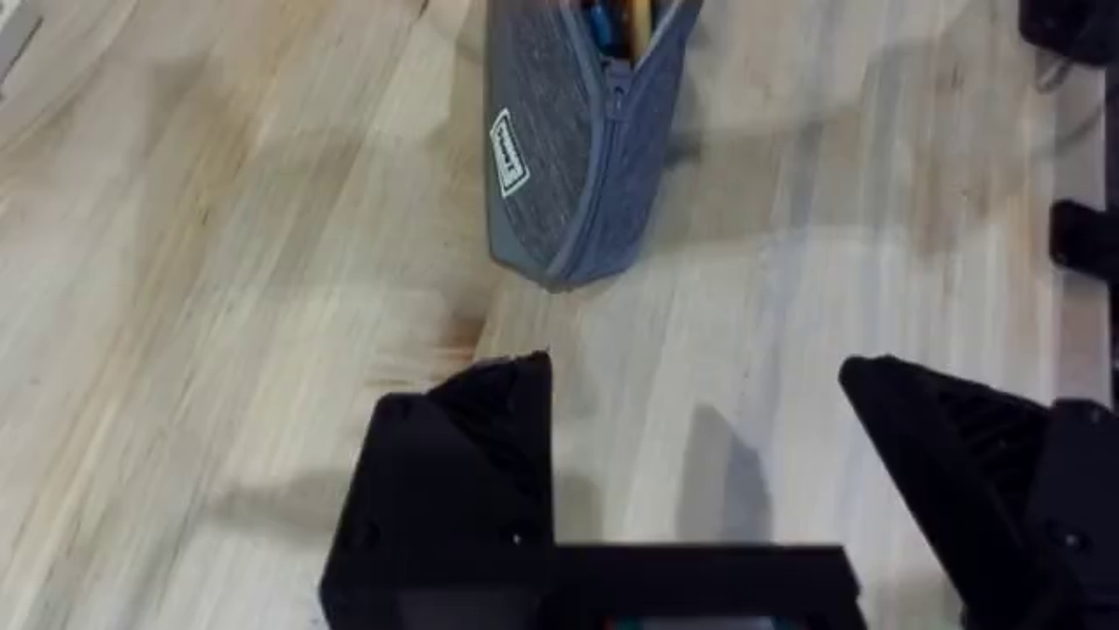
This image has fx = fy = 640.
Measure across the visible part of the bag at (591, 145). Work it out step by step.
Physical size ≈ 9.0 cm
Edge pixels: (485, 145), (668, 145)
Size in the image = 668 - 485 = 183 px
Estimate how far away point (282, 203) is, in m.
0.321
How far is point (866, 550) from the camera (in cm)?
31.9
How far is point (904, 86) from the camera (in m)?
0.415
